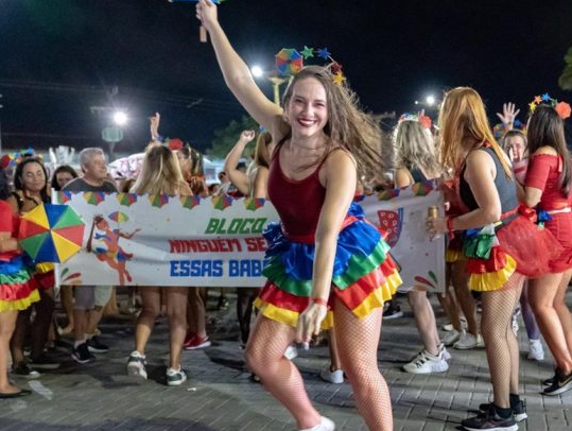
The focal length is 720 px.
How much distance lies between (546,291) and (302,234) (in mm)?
2270

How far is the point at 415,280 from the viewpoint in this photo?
20.1 feet

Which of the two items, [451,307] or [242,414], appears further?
[451,307]

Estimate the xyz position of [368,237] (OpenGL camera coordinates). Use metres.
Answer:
(0.42, -0.11, -3.62)

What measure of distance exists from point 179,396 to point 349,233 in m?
2.58

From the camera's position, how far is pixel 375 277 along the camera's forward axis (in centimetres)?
355

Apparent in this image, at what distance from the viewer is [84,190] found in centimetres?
699

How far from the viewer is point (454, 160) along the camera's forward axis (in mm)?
4522

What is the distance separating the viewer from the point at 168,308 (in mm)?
6131

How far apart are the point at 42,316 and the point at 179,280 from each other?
150cm

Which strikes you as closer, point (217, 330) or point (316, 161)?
point (316, 161)

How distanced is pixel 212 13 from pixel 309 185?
1.32m

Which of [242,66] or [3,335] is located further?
[3,335]

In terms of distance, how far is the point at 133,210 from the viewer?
21.3ft

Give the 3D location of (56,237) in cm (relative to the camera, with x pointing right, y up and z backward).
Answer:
(-180, -17, -563)

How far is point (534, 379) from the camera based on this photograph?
572 centimetres

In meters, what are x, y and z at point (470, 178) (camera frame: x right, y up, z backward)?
(1.10, 0.22, -4.32)

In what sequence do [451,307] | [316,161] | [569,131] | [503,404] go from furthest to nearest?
[451,307]
[569,131]
[503,404]
[316,161]

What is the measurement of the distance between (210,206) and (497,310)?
9.44 feet

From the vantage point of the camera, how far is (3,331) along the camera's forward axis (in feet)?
18.2

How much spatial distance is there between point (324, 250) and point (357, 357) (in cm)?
62

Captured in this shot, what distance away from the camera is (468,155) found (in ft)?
14.2

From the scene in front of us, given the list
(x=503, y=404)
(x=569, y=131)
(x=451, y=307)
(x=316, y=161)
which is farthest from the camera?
(x=451, y=307)
